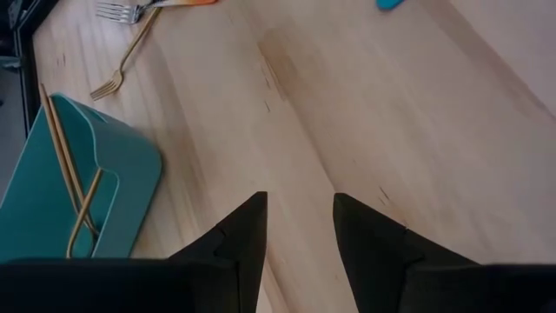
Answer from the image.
lateral delta fingertips to the handle near 148,25
Answer: left by 18 centimetres
How deep is the fork near 109,88 relative to the fingertips, in the gripper's pointing direction?
Answer: approx. 29 centimetres
In this picture, how far from the camera is the handle near 148,25?
Answer: approx. 36 centimetres
In the wrist camera, up or down from the end effector centerline, how far is the handle near 148,25?
Answer: up by 9 centimetres
Where is the fork near 109,88 left-right relative to the gripper fingers, and how far?
Answer: left by 24 centimetres
